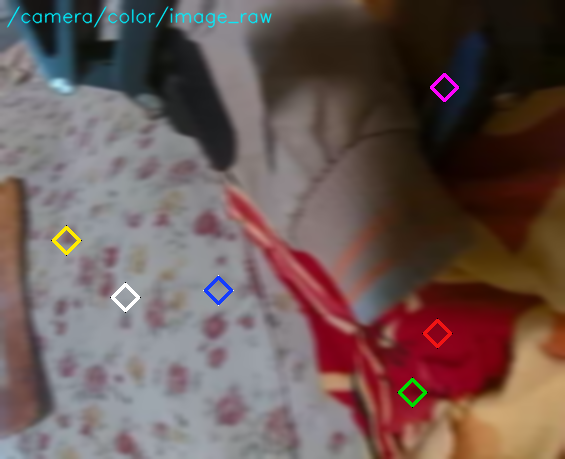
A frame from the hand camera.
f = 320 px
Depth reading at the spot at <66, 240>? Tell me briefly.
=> I'd estimate 35.0 centimetres.
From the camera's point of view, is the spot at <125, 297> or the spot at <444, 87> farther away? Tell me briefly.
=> The spot at <125, 297> is the more distant one.
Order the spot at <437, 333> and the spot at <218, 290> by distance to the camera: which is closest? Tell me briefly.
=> I'd say the spot at <437, 333>.
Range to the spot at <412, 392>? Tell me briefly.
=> Approximately 15.7 centimetres.
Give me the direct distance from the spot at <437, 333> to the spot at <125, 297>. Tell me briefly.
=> About 28.2 centimetres.
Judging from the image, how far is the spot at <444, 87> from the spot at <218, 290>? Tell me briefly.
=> It's about 23.3 centimetres.
